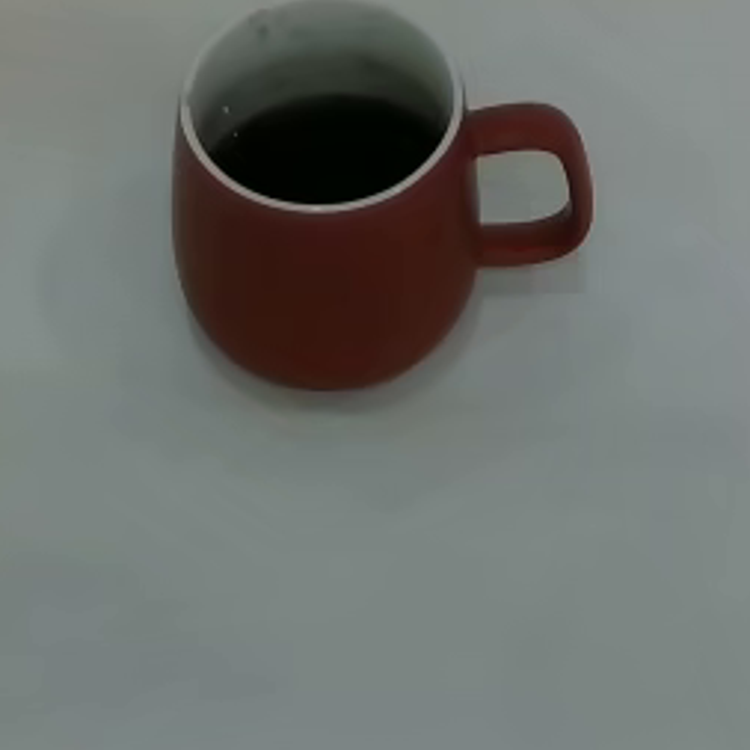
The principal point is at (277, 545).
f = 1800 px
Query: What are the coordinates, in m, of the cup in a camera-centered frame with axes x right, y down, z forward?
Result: (0.014, -0.072, 0.515)
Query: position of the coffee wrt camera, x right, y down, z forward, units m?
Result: (0.015, -0.125, 0.566)
